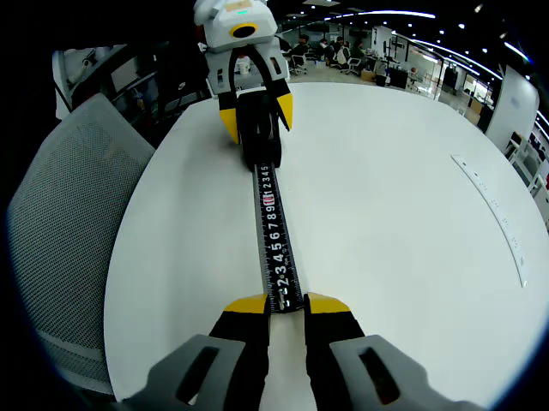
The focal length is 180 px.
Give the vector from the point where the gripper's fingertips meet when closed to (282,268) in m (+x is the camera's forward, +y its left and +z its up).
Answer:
(0.004, 0.003, 0.019)

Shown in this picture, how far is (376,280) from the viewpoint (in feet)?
0.421

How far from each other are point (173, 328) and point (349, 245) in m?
0.172

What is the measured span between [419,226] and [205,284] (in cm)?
21.7

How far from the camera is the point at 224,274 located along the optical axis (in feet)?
0.469

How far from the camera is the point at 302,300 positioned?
11.2cm

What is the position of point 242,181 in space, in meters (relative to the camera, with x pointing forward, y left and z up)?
(0.209, 0.046, 0.035)

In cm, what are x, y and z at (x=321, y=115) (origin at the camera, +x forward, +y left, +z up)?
(30.8, -7.7, 18.4)

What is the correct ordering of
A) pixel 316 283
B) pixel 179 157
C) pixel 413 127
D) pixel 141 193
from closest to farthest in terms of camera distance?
pixel 316 283, pixel 141 193, pixel 179 157, pixel 413 127

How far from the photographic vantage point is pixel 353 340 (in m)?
0.057

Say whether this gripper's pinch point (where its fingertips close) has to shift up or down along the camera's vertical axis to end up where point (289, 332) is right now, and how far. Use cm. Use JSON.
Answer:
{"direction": "down", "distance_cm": 2.7}

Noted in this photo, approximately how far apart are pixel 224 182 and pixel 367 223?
166mm

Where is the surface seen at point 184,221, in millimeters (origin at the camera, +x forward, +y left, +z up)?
(181, 107, -11)

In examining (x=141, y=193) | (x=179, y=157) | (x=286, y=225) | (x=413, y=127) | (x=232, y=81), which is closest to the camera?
(x=286, y=225)

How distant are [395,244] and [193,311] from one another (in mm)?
190

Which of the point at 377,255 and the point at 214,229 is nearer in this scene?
the point at 377,255

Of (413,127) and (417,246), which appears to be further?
(413,127)

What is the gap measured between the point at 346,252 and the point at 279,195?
8.2 centimetres

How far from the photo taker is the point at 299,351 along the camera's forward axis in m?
0.101

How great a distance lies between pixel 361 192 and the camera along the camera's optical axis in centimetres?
18.6

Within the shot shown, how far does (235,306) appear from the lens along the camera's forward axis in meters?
0.086

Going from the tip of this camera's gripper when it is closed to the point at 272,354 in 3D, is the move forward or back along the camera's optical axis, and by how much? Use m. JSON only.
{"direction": "back", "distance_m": 0.024}

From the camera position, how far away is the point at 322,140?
0.251 m

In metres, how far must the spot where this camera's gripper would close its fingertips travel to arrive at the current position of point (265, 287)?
0.017

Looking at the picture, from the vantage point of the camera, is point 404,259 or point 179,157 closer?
point 404,259

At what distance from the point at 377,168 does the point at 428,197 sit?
80 millimetres

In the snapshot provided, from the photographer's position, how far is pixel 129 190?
0.796ft
